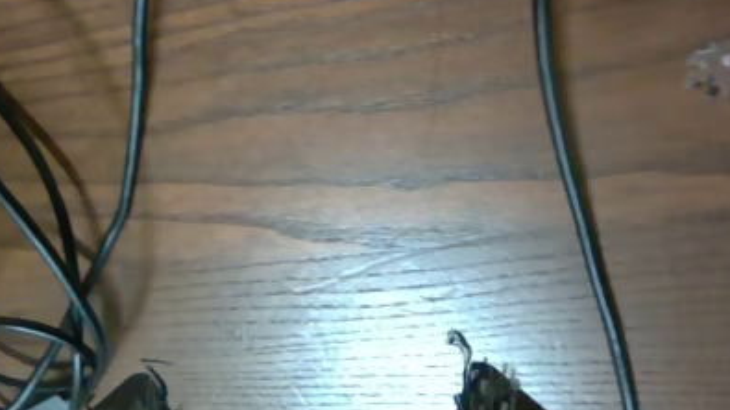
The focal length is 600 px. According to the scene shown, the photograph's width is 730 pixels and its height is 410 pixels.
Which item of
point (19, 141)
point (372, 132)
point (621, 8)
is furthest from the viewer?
point (19, 141)

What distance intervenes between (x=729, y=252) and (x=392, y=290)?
10.1 centimetres

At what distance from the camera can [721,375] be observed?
0.652 ft

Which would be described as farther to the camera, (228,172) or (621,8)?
(228,172)

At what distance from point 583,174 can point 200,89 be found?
0.126 metres

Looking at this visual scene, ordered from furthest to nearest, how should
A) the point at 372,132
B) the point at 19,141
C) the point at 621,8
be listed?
the point at 19,141 > the point at 372,132 > the point at 621,8

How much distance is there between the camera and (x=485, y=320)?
208mm

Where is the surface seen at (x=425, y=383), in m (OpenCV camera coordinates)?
(0.021, 0.064, 0.219)

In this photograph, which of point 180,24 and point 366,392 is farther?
point 366,392

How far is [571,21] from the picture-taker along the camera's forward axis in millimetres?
177

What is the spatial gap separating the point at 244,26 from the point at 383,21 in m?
0.045

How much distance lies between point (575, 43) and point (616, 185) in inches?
1.73

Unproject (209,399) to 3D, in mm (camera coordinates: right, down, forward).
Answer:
(-64, 81, 241)

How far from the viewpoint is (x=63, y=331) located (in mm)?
229

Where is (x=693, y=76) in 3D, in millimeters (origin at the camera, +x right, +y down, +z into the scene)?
(90, -35, 176)

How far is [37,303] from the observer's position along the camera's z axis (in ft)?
0.801

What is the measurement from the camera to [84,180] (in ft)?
0.728

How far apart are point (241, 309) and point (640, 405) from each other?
0.462 ft

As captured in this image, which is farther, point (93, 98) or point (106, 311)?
point (106, 311)

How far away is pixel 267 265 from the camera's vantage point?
218 mm

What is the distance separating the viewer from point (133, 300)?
234mm

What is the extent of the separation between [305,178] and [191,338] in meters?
0.085

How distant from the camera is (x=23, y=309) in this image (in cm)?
24.7
